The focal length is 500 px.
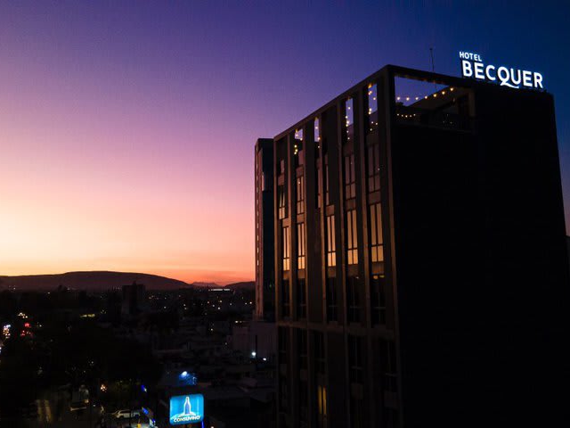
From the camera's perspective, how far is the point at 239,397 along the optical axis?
199 ft

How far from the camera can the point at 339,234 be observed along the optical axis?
32.5 meters

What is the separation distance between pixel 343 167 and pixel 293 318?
41.8ft

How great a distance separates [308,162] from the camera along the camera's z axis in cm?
3621

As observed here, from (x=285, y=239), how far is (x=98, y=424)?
32.9m

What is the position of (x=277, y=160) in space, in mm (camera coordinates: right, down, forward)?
(-619, -4360, 41217)

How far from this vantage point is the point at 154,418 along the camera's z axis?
5945 centimetres

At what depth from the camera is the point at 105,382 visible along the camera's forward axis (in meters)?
66.3

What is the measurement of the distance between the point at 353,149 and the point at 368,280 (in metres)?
8.09

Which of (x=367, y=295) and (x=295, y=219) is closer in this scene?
(x=367, y=295)

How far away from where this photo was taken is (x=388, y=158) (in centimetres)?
2735

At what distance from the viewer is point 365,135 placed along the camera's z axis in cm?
2970

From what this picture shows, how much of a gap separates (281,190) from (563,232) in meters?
19.9

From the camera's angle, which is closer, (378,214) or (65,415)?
(378,214)

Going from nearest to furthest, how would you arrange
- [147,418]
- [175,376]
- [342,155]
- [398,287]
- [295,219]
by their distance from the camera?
[398,287]
[342,155]
[295,219]
[147,418]
[175,376]

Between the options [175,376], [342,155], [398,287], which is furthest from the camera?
[175,376]

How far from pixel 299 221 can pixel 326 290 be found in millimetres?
6404

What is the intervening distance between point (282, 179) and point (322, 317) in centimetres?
1190

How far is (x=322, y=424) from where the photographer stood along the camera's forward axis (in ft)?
110

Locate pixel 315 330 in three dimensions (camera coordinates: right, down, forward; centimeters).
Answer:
(214, 809, 3494)

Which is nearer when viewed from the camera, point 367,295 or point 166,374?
point 367,295

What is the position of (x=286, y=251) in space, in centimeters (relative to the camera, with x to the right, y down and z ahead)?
(11, 296, 4008)

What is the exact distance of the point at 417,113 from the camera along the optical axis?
93.8 ft
